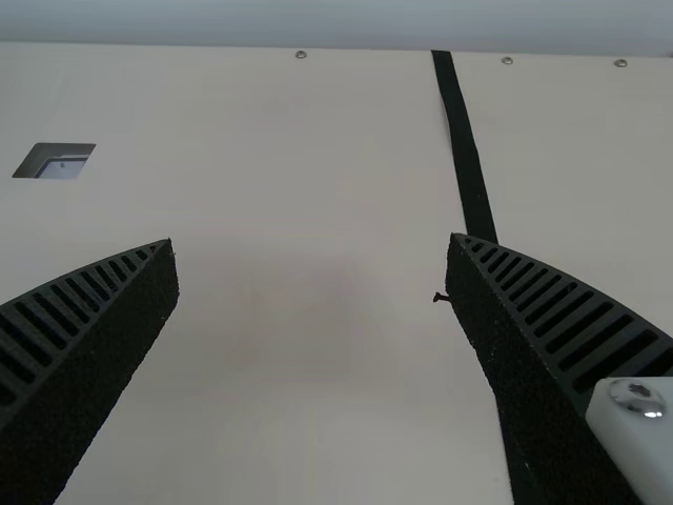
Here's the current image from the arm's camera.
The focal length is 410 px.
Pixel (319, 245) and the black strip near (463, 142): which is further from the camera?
The black strip near (463, 142).
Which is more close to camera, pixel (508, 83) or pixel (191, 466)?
Pixel (191, 466).
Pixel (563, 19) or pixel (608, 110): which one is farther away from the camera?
Pixel (563, 19).
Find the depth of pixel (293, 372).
0.280 m.
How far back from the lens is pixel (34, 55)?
0.528 m.
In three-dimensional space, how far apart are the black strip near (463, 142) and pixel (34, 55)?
0.550 m.
